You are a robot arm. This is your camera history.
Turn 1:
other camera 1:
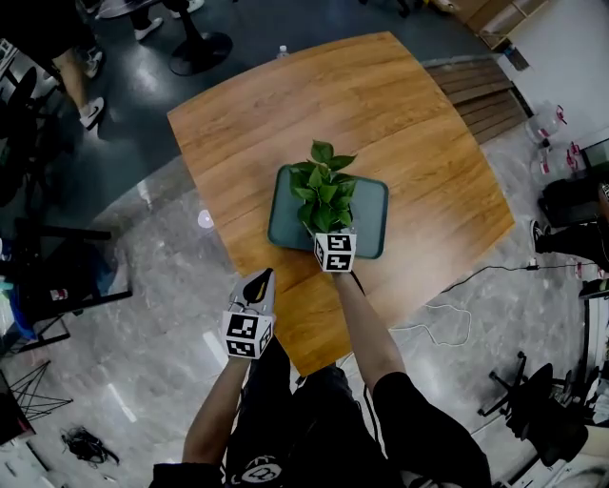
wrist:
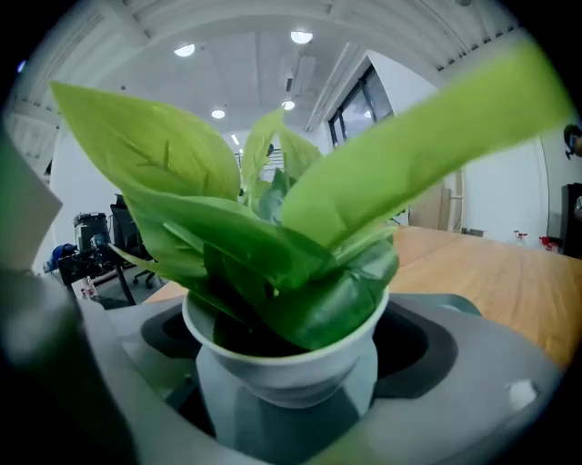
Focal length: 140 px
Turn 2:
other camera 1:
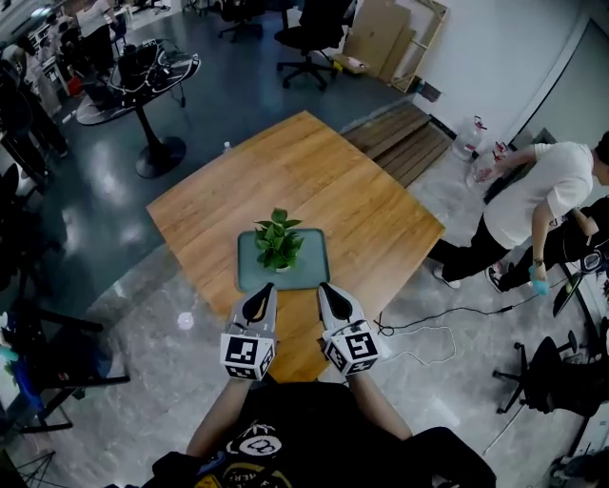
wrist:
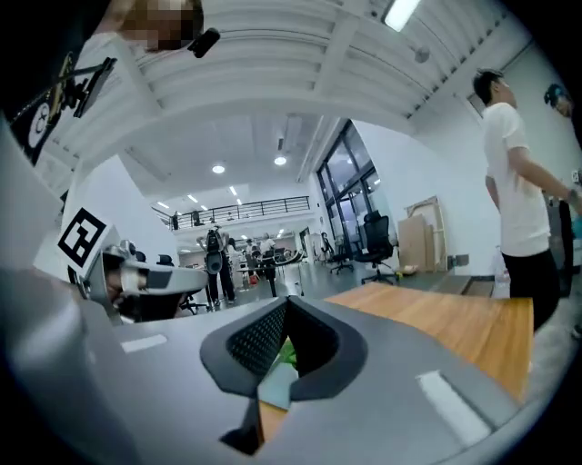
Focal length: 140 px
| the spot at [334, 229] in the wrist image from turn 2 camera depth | 19.5 ft |
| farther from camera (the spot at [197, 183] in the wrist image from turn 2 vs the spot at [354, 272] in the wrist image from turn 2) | The spot at [197, 183] in the wrist image from turn 2 |
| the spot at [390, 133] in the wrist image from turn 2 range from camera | 7.1 ft |
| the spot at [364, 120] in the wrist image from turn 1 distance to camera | 10.6 ft |
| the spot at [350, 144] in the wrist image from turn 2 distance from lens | 13.0 ft |
